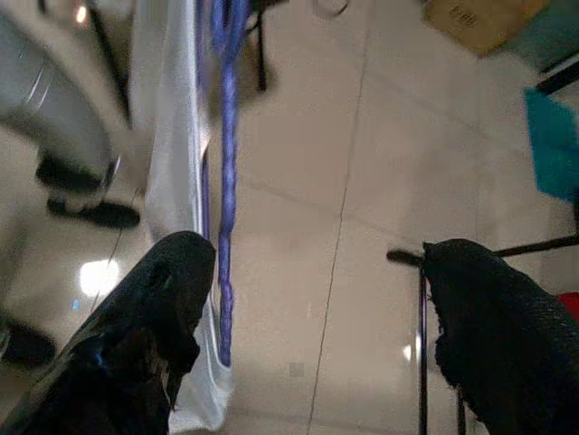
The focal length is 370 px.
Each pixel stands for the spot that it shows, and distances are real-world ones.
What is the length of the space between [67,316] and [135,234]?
218mm

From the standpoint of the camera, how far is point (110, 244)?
83.2cm

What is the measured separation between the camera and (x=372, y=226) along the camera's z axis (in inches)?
44.09

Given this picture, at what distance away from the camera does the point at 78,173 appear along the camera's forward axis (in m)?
0.53

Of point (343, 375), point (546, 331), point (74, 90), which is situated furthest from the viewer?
point (343, 375)

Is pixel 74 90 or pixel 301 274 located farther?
pixel 301 274

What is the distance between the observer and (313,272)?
3.235 feet

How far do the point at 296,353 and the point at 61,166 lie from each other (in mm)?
671

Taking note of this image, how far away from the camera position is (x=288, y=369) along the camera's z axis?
894 mm

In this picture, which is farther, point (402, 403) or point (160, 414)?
point (402, 403)

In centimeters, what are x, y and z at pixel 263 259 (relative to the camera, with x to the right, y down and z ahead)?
(-6.0, 11.8, 94.5)

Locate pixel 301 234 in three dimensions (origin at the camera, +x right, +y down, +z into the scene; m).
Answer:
(0.041, 0.056, 1.006)

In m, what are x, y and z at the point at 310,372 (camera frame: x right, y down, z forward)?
(0.060, 0.399, 0.910)

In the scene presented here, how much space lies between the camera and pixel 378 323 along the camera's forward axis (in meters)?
1.02

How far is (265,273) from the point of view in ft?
3.07

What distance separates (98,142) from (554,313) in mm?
544

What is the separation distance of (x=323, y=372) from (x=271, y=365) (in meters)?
0.14

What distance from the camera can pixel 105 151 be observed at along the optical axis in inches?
20.70

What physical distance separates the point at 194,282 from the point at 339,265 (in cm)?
96.5

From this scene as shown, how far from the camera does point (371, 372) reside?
0.97 m

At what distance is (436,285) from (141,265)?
76 millimetres

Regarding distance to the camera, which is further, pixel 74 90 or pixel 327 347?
pixel 327 347

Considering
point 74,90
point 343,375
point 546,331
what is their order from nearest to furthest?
1. point 546,331
2. point 74,90
3. point 343,375
